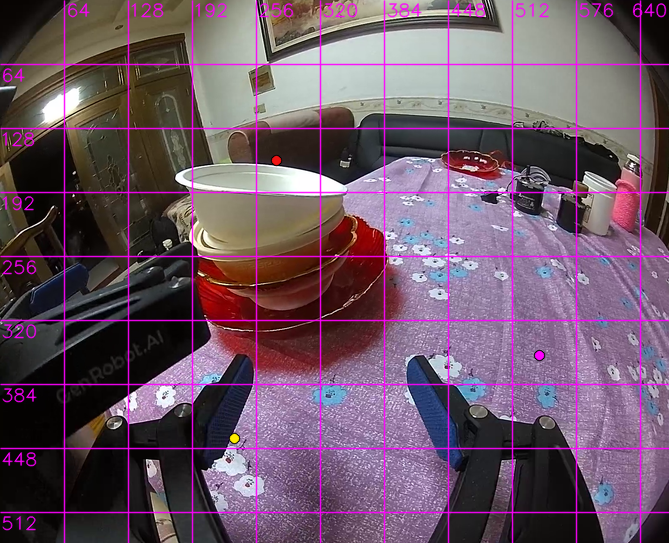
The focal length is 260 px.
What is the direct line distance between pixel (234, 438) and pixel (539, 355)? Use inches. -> 10.2
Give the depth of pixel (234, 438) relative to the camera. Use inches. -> 5.7
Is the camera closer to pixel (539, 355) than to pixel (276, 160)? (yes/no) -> yes
